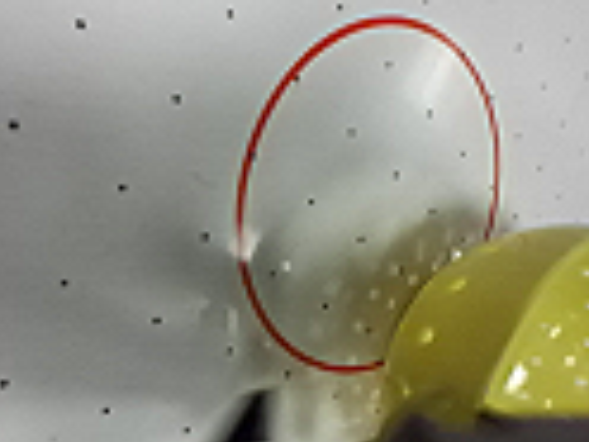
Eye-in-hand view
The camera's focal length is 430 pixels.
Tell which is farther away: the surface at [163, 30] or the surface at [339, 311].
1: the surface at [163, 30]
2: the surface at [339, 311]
2

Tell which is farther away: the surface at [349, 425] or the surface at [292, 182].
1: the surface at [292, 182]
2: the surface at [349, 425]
2

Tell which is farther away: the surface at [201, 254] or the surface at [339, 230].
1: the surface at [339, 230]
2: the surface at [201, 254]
1

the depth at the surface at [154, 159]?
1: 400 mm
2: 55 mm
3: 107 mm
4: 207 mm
3

